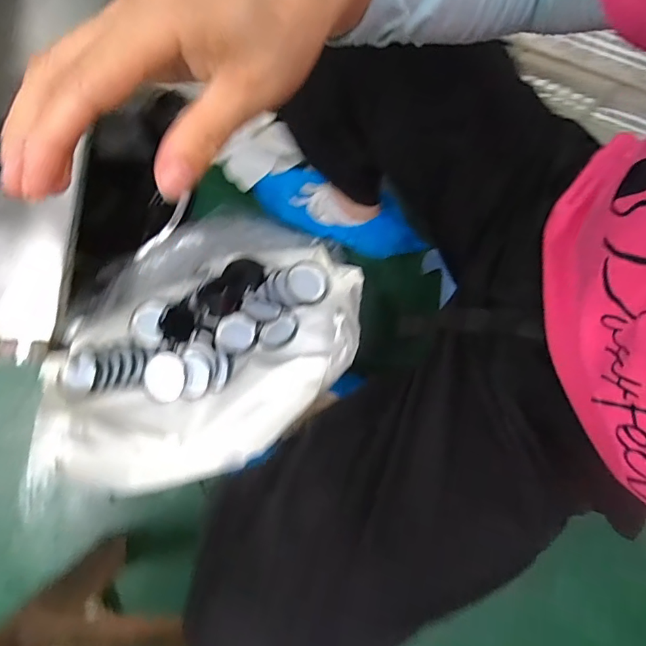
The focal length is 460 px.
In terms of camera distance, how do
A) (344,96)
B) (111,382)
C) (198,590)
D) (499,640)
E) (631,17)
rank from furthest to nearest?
(499,640)
(111,382)
(344,96)
(198,590)
(631,17)

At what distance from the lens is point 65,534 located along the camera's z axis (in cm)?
74.8

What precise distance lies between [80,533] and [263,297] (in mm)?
478

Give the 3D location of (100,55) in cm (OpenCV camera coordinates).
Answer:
(-7.5, -9.0, 14.5)

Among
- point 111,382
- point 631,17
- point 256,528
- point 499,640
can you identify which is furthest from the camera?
point 499,640

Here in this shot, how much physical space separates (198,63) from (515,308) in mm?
302

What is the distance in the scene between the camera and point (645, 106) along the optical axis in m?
0.437

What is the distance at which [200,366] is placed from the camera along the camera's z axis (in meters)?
0.678

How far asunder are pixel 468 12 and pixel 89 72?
0.740ft

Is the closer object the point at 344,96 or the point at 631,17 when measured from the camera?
the point at 631,17

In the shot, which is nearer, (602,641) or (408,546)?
(408,546)

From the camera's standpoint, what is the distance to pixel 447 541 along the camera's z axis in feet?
1.246

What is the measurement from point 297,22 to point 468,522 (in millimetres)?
372

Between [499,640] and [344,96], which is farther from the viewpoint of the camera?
[499,640]

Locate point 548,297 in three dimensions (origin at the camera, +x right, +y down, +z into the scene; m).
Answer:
(0.164, -0.020, 0.344)

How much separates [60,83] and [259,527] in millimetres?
324

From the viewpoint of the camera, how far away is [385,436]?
414 millimetres

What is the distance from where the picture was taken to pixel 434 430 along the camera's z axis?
0.416 meters

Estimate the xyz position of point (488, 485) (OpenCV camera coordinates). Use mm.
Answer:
(136, 132, 399)

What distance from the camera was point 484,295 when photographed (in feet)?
1.351

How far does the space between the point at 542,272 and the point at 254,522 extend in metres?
0.295

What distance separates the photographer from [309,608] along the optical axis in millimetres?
337

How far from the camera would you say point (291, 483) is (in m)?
0.390
